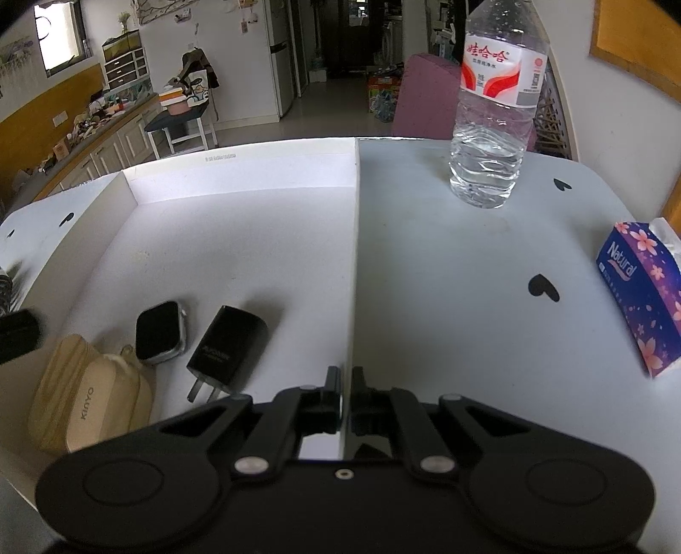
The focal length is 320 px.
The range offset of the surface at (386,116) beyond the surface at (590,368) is 208.0 centimeters.
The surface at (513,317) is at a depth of 19.3 centimeters.
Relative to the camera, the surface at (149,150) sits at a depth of 206.9 centimeters.
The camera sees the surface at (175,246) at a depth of 25.2 centimeters.
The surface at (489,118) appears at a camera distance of 20.3 centimeters.
